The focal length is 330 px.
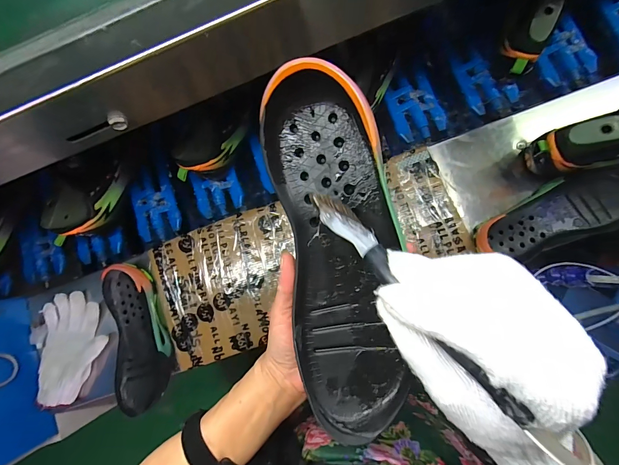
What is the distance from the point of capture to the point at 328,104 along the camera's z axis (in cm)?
24.5

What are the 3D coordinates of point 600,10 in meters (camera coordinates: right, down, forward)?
(0.540, -0.412, 0.609)

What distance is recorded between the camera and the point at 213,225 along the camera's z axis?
0.619 metres

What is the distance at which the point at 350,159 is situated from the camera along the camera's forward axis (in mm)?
248

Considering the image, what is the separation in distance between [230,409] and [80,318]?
0.497 meters

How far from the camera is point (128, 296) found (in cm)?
61.1

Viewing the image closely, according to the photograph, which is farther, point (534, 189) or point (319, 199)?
point (534, 189)

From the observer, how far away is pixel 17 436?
575mm

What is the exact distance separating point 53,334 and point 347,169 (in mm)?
693

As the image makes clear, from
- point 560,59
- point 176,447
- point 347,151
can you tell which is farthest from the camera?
point 560,59

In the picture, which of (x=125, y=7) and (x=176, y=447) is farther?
(x=176, y=447)

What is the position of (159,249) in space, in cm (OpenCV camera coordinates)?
(-29.1, 3.3, 62.8)

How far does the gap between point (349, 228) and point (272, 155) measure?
82mm

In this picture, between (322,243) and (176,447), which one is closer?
(322,243)

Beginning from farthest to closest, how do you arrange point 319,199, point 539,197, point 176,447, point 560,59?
point 560,59
point 539,197
point 176,447
point 319,199

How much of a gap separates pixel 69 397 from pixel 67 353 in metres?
0.080

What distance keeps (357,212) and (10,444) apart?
746 millimetres

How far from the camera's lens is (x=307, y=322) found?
0.276 m

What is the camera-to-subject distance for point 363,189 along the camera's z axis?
24.9 cm

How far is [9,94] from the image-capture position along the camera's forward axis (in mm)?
248

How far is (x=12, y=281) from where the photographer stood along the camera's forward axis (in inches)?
28.22

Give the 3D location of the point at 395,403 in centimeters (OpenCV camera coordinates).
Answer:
(6.7, 13.2, 25.4)

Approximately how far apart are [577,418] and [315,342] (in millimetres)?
173
